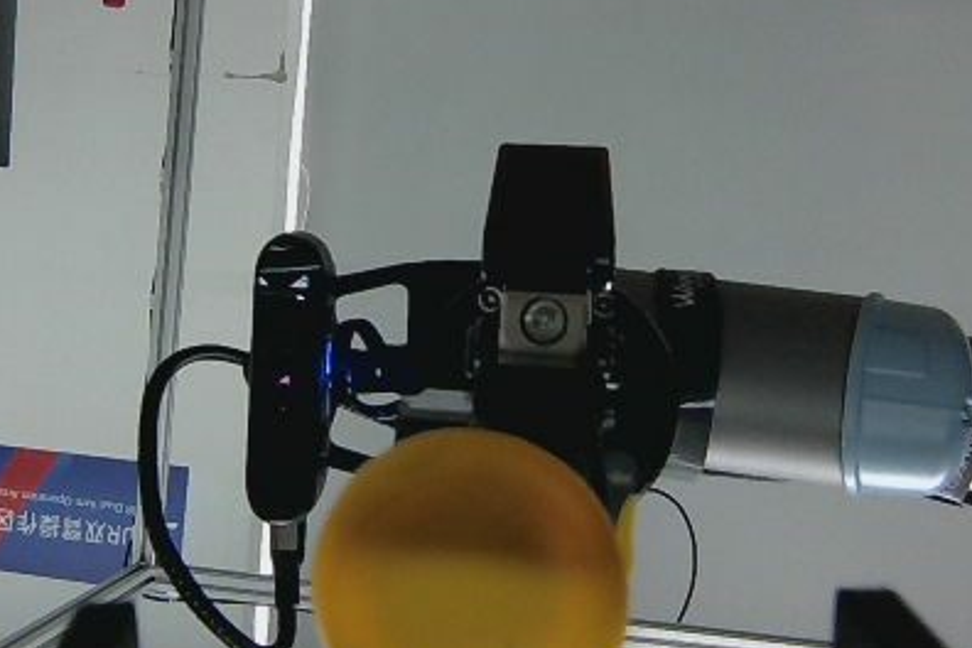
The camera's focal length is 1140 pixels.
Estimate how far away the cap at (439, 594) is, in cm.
16.1
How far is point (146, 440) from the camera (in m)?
0.337
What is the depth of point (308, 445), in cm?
36.0
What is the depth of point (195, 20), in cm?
153.7
